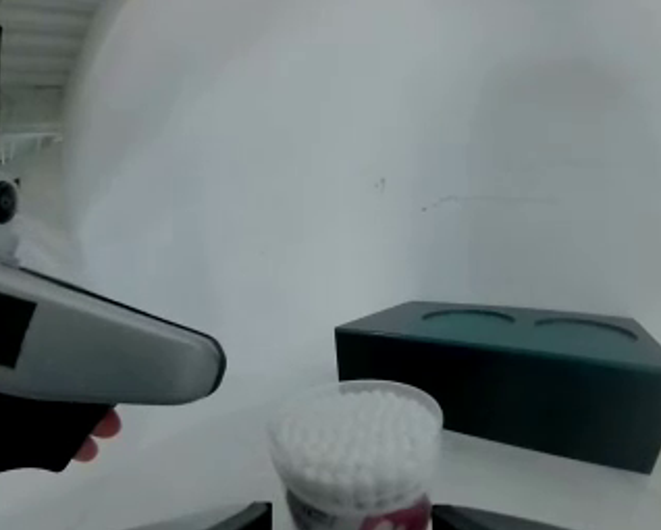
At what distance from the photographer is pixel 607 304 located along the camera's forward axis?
0.235 m

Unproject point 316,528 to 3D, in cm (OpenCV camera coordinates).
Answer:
(-0.5, 7.4, 6.9)

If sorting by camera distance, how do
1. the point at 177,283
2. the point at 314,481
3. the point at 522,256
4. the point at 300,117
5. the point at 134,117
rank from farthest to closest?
1. the point at 134,117
2. the point at 177,283
3. the point at 300,117
4. the point at 522,256
5. the point at 314,481

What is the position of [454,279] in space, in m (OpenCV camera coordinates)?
(0.136, 0.013, 0.334)

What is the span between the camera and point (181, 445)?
0.691ft

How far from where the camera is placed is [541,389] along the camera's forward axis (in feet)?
0.507

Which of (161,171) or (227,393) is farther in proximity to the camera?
(161,171)

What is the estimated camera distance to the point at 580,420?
0.454 feet

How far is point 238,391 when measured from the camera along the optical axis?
1.015 feet

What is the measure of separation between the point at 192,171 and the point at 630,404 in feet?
2.531

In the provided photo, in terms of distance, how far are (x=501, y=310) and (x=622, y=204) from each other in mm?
152

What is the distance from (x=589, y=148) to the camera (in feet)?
0.803

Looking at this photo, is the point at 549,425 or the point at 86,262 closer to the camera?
the point at 549,425

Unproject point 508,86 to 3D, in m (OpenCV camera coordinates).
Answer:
(0.175, -0.190, 0.289)

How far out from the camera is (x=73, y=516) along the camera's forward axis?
0.417 ft

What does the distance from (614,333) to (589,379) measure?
8.0 cm

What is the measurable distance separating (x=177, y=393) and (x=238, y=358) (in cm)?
56.6

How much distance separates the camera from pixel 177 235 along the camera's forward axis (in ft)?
2.421

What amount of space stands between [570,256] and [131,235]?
1.121 m

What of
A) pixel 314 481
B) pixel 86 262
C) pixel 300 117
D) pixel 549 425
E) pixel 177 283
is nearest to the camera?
pixel 314 481

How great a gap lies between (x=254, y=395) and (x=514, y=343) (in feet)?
0.801

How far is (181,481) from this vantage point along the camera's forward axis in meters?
0.166

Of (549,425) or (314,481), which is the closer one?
(314,481)
